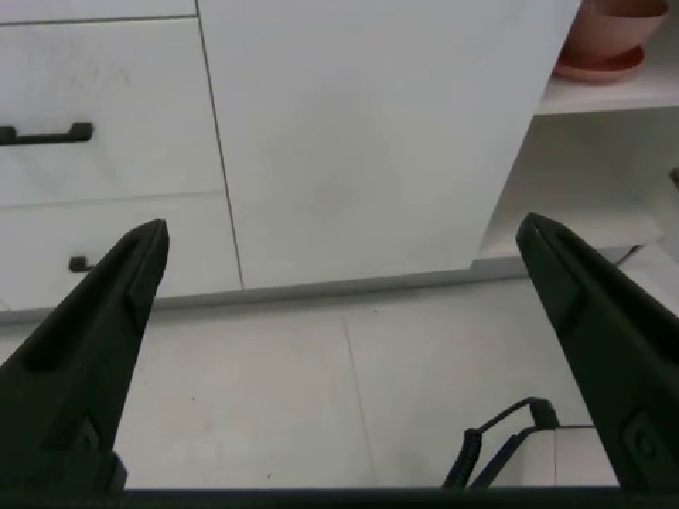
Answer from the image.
Between the spot at pixel (61, 173) and the spot at pixel (413, 239), the one that lies farther from the camera is the spot at pixel (413, 239).
Between the spot at pixel (671, 135) and the spot at pixel (285, 48), the one that lies farther from the camera is the spot at pixel (671, 135).
Along the camera's viewing axis, the spot at pixel (655, 144) is 86.4 centimetres out.
